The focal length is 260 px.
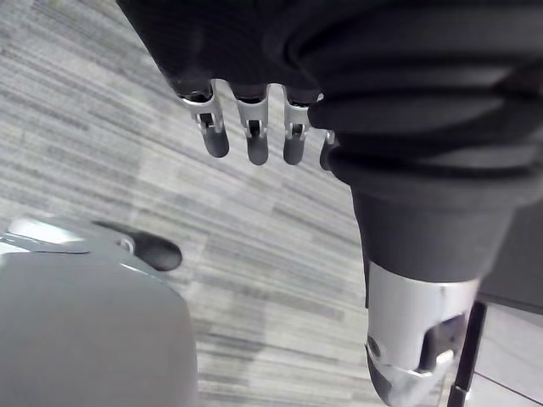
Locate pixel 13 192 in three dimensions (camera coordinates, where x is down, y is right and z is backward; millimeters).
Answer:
(-35, -492, -460)

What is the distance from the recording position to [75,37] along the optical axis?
50.0 centimetres

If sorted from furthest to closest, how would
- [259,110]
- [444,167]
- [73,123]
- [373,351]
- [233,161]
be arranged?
1. [233,161]
2. [73,123]
3. [259,110]
4. [373,351]
5. [444,167]

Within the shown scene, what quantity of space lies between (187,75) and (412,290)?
0.324ft

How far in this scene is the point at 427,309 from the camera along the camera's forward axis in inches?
2.70

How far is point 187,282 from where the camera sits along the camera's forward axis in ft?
1.996

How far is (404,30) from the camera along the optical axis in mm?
43

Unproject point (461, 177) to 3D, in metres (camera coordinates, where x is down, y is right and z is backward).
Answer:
(-0.007, 0.037, -0.052)

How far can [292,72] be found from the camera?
0.244 ft

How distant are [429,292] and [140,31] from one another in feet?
0.365

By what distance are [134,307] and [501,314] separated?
1.178m

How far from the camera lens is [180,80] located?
9.4 centimetres

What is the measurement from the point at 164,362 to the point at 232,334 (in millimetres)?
553

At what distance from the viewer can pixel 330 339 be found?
0.786 m

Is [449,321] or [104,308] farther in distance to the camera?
[104,308]

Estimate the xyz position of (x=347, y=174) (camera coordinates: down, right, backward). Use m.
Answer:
(-0.010, 0.018, -0.066)

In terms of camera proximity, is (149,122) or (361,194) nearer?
(361,194)

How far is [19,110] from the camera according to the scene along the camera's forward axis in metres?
0.463

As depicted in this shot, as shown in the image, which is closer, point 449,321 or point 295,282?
point 449,321

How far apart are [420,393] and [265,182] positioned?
24.62 inches

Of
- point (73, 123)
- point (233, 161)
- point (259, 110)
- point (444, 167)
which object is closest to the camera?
point (444, 167)

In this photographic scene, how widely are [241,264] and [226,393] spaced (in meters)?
0.332

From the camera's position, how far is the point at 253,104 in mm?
142
